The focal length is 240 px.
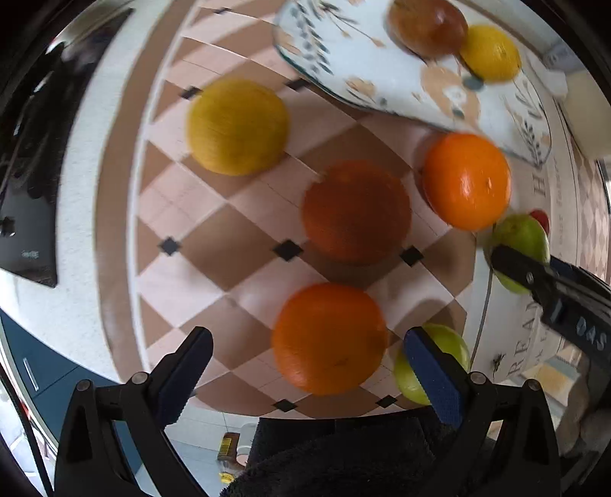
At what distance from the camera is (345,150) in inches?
5.47

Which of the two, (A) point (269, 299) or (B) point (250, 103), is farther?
(A) point (269, 299)

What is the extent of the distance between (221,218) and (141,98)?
0.468 ft

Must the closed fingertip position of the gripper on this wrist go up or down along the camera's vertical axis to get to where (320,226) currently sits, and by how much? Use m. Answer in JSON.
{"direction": "up", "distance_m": 0.050}

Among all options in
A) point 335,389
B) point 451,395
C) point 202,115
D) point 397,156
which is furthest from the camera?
point 397,156

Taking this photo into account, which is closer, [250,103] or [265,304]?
[250,103]

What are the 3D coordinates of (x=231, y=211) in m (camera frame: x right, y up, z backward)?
(-0.048, 0.031, -0.141)

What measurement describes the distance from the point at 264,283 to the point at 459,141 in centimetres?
14.7

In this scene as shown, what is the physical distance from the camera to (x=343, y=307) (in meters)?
0.110

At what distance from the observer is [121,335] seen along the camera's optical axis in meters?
0.147

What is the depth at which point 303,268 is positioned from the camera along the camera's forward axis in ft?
0.479

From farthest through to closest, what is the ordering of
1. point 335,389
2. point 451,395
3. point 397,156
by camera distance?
point 397,156 > point 335,389 > point 451,395

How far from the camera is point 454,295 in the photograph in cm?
15.2

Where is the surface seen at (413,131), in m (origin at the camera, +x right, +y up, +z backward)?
(0.077, 0.092, -0.138)

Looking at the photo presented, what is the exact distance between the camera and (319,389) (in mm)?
107

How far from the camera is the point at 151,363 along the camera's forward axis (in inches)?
5.93

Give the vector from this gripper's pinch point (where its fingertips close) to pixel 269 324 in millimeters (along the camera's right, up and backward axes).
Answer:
(-25, -8, -19)

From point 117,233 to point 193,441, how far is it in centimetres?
162.9

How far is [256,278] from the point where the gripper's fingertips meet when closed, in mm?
42

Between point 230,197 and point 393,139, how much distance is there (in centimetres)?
11.7

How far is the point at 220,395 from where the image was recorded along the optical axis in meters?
0.155

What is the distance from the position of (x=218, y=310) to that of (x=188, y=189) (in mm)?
84

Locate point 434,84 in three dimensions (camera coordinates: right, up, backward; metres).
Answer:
(0.101, 0.139, -0.126)

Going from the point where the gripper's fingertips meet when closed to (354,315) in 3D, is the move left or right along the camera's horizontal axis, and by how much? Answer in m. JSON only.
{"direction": "right", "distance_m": 0.023}

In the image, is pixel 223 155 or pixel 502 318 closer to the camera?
pixel 223 155

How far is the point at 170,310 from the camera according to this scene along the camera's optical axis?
147 millimetres

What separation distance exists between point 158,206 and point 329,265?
127 millimetres
